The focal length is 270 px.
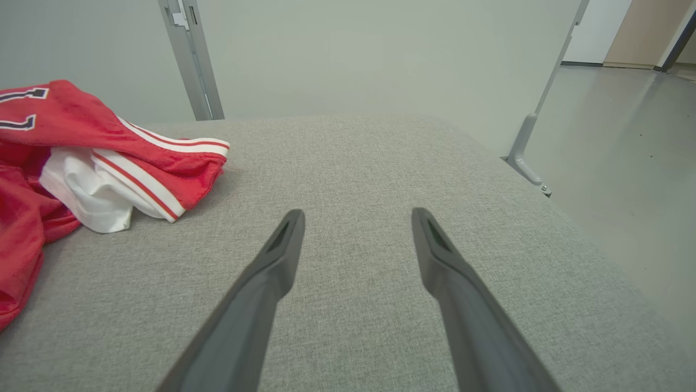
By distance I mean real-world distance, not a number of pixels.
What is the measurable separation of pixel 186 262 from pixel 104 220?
85 mm

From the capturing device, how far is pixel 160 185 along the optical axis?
0.219m

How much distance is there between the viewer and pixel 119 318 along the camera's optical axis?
167mm

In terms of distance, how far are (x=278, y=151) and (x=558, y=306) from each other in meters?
0.311

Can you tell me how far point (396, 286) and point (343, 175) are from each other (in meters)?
0.140

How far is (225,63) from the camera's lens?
0.643m

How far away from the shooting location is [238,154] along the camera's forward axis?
0.322 m

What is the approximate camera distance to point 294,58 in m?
0.660

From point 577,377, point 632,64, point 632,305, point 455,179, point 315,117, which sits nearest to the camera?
point 577,377

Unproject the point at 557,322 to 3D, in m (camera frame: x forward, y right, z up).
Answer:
(0.184, 0.150, -0.090)

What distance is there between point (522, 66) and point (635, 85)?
303.9 centimetres

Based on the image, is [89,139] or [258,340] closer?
[258,340]

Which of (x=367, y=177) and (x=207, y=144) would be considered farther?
(x=367, y=177)

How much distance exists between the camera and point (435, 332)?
0.174m

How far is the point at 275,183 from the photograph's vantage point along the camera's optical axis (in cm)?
27.8

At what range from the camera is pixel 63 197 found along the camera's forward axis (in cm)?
20.4

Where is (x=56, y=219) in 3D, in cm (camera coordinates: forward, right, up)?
(20.4, -23.3, -1.9)

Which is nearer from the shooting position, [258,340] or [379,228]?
[258,340]

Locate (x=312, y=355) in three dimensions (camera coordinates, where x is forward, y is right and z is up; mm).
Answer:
(161, -20, -97)

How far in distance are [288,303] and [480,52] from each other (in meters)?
0.822

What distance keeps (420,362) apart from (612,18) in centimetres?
420.9

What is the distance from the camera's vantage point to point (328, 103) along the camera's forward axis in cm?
74.1

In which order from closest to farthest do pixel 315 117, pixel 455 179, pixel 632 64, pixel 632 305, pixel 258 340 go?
pixel 258 340 < pixel 632 305 < pixel 455 179 < pixel 315 117 < pixel 632 64
